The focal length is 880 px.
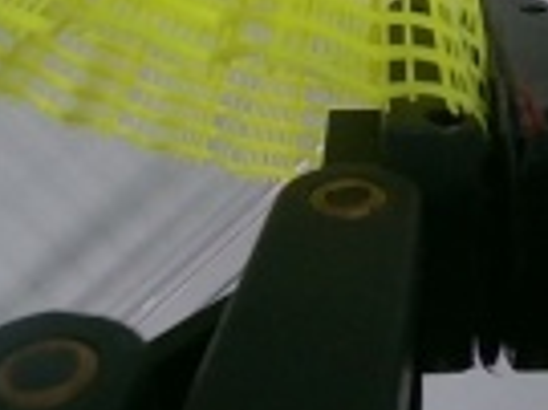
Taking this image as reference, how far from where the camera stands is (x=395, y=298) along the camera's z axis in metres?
0.067

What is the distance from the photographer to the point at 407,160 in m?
0.087

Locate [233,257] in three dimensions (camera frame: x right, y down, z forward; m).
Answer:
(-0.010, 0.013, 0.239)

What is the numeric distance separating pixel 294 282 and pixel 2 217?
17.5cm

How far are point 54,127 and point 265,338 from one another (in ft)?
0.572

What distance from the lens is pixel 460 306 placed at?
0.086 metres

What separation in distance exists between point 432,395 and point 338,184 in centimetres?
18.5

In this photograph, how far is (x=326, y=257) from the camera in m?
0.073

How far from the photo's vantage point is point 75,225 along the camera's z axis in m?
0.234

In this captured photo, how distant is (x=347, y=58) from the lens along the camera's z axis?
0.098 meters

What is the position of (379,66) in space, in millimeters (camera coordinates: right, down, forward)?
(12, -15, 96)

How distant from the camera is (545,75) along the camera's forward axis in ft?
0.301

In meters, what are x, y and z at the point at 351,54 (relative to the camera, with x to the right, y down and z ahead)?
(0.009, -0.017, 0.098)

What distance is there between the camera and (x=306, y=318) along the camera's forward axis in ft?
0.217

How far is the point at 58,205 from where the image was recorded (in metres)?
0.233
